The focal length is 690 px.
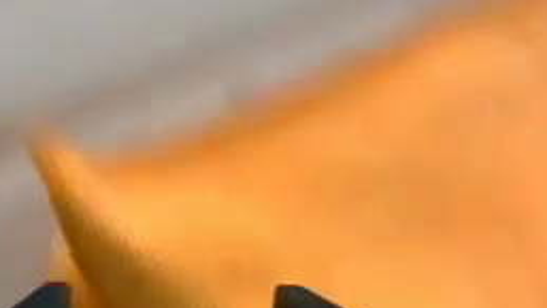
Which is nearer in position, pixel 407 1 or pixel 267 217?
pixel 267 217

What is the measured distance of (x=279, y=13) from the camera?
0.267 metres

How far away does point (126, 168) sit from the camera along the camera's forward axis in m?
0.214

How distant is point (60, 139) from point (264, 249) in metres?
0.073

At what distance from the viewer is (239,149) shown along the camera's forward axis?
0.769ft

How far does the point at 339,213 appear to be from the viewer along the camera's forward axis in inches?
9.44

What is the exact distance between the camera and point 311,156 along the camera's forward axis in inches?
9.65

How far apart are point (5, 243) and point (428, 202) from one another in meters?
0.146

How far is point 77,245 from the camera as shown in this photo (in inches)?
7.35

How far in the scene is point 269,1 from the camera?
0.267 metres

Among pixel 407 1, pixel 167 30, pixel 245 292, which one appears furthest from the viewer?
pixel 407 1

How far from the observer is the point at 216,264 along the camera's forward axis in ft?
0.688

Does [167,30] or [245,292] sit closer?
[245,292]

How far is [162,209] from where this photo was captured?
211mm

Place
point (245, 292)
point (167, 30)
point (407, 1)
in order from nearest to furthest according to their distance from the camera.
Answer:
point (245, 292) → point (167, 30) → point (407, 1)

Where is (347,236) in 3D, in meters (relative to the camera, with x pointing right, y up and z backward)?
(0.023, -0.028, -0.237)

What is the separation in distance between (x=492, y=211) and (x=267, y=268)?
9.3 cm

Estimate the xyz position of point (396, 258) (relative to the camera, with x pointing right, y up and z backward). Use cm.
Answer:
(3.9, -3.5, -24.1)

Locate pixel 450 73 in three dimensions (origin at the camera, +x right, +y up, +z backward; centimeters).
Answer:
(6.5, 3.0, -28.8)

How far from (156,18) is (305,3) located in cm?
6.1

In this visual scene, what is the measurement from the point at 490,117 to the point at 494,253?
0.183ft
